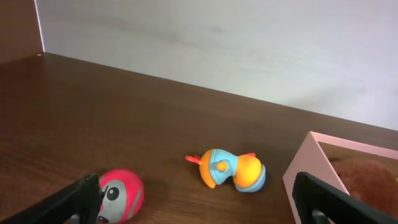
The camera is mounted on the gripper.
<question>Along the gripper's forward direction, how far do the fingertips have left to the orange-and-blue duck toy located at 227,169 in cm? Reply in plain English.</question>
<answer>Around 14.8 cm forward.</answer>
<question>What's the lateral misalignment of the red ball located at 121,194 relative to the jaws in cm? Reply in plain English.</question>
<answer>8.1 cm to the left.</answer>
<question>how far is the red ball located at 121,194 in front of gripper along the direction its pointing
Report lengths in cm. Reply in plain English.</question>
<answer>Still 8.0 cm.</answer>
<question>Which way must you shift to be aligned with the orange-and-blue duck toy located at 227,169: left or right? Reply in plain English.</question>
<answer>Right, judging by the image.</answer>
<question>camera view, up or down, to get the fingers pointed at the red ball located at 121,194
Reply in plain English.</question>
<answer>Move down in the image.</answer>
